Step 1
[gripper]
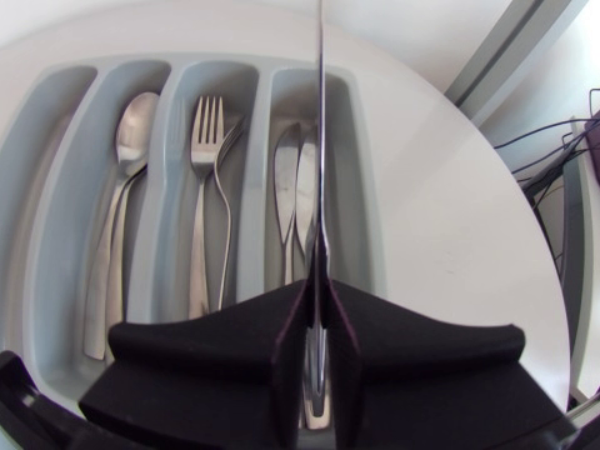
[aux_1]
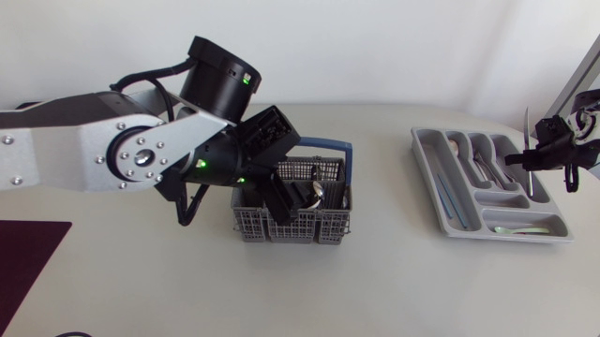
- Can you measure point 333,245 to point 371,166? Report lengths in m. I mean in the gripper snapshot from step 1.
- 0.059 m
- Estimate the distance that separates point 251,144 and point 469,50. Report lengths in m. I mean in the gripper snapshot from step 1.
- 0.590 m
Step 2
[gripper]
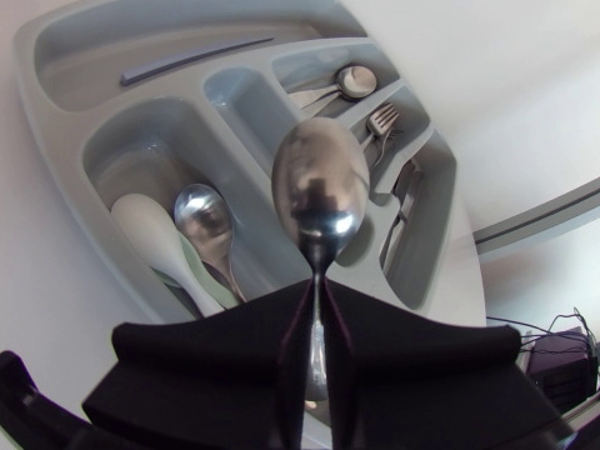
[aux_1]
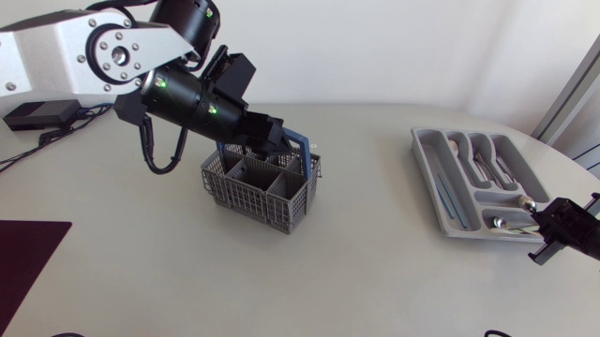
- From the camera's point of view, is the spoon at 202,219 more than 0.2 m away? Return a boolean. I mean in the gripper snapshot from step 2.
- false
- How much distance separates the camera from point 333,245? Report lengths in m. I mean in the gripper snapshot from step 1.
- 0.189 m
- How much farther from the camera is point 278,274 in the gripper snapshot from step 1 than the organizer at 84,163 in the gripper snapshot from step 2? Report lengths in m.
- 0.094 m
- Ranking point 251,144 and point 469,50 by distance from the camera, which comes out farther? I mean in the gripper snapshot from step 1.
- point 469,50
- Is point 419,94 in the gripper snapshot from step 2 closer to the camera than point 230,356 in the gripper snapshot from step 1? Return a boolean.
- false
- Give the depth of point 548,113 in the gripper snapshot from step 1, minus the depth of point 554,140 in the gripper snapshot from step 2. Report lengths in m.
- 0.143 m
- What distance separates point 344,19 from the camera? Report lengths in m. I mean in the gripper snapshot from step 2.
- 0.284 m
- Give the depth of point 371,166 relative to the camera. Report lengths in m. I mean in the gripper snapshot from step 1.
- 0.162 m
